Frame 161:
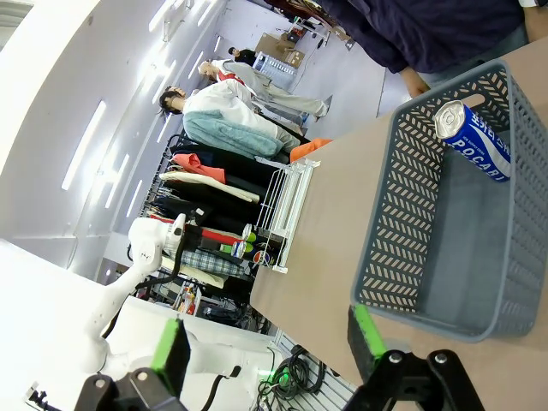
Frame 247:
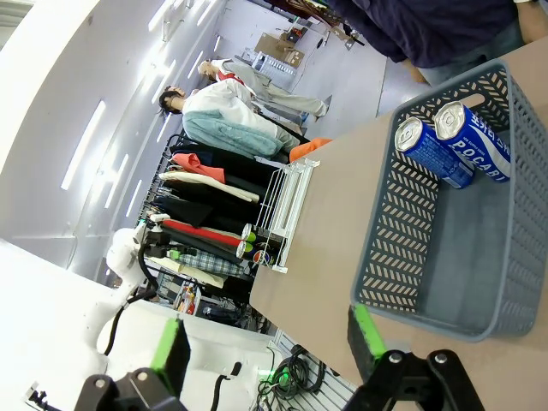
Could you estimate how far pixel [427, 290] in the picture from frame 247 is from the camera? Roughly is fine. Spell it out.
four hundred thirty-four millimetres
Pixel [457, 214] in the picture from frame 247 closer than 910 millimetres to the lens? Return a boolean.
true
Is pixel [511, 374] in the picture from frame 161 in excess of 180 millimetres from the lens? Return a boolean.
true
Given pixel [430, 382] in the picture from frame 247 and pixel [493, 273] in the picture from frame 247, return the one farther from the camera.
pixel [493, 273] in the picture from frame 247
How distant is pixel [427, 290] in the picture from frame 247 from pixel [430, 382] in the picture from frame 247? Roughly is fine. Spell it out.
four hundred two millimetres
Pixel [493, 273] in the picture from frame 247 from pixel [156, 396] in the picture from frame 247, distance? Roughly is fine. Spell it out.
four hundred sixteen millimetres
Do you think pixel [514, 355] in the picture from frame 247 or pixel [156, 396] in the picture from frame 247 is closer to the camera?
pixel [156, 396] in the picture from frame 247
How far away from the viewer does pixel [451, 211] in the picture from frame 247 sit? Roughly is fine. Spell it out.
four hundred forty-two millimetres
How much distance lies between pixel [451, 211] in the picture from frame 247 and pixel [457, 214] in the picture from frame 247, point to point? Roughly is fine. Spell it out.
fifteen millimetres
